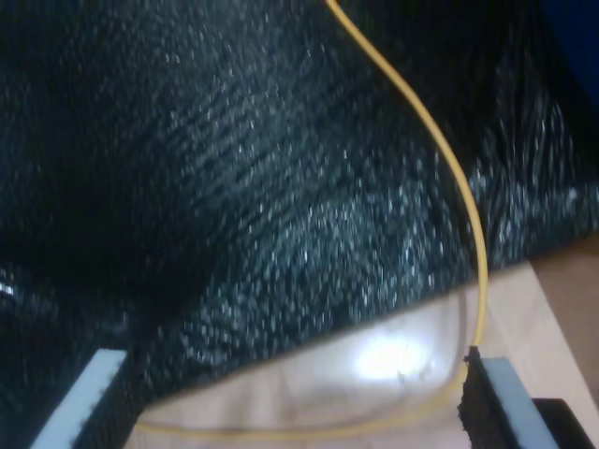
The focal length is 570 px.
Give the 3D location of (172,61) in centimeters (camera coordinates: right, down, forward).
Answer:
(-11.3, -13.7, 48.6)

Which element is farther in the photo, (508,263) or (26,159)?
(26,159)

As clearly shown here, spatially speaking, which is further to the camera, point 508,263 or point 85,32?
point 85,32

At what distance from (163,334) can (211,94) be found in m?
0.199

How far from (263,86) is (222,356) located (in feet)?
0.724

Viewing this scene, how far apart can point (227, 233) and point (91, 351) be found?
5.34 inches

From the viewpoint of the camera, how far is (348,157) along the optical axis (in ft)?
1.497

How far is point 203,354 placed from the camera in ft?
1.417

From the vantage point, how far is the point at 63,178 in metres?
0.468

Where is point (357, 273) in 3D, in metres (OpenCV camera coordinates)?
(0.039, 0.039, 0.435)

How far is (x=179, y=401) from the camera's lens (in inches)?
17.30

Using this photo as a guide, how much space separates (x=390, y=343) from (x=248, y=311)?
0.367 feet

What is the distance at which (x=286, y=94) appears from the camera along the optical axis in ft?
1.548

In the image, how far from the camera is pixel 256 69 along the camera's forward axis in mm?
478

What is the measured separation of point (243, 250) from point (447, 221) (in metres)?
0.160

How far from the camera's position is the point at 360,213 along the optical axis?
445mm

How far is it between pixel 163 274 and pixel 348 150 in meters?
0.176

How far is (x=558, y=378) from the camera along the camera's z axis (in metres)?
0.417

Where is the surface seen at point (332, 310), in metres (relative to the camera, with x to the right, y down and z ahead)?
(0.020, 0.066, 0.431)

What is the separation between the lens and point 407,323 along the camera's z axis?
440 millimetres
